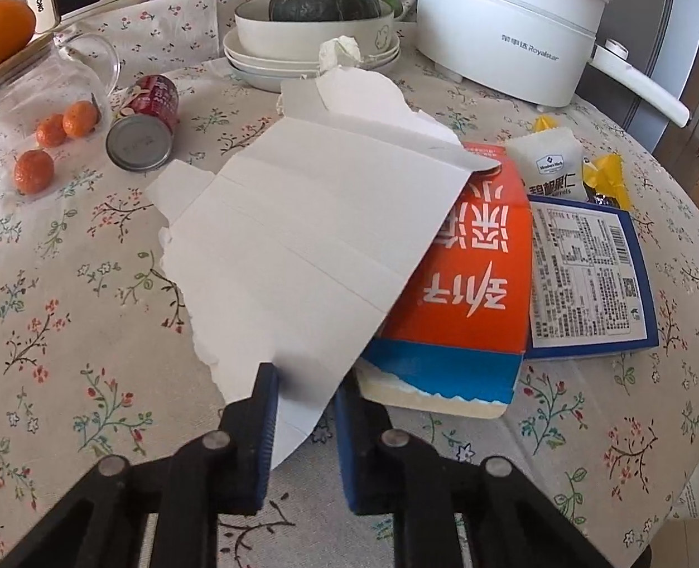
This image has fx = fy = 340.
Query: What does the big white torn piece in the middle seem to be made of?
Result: It seems to be made of thin cardboard or paperboard.
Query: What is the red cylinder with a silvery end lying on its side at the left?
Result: It is a drink can tipped over on its side.
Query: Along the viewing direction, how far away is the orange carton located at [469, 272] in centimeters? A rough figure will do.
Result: 12
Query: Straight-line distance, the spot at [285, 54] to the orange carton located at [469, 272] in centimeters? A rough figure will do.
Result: 23
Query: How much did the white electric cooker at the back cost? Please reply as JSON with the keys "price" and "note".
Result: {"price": null, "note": "The photo doesn't show what the cooker cost, so I can't tell."}
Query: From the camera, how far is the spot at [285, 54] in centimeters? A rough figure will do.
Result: 23
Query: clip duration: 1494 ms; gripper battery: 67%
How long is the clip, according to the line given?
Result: 1494 ms
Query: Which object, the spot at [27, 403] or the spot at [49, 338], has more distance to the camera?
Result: spot at [49, 338]
